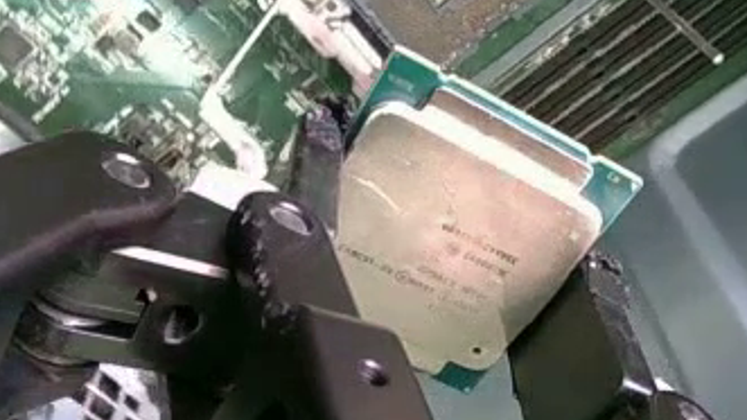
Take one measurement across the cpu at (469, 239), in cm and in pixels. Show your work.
Real size ≈ 4.2 cm
Opposite edges: (341, 168), (558, 288)
Apparent size = √((558 - 341)² + (288 - 168)²) = 248 px
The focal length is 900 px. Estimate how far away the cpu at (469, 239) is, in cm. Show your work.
Distance from the camera = focal length · real size / apparent size = 900 · 4.2 / 248 = 15.2 cm
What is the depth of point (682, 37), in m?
0.287
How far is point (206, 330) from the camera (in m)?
0.109
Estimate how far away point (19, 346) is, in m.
0.100
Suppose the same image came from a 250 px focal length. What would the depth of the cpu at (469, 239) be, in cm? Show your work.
Distance from the camera = focal length · real size / apparent size = 250 · 4.2 / 248 = 4.2 cm
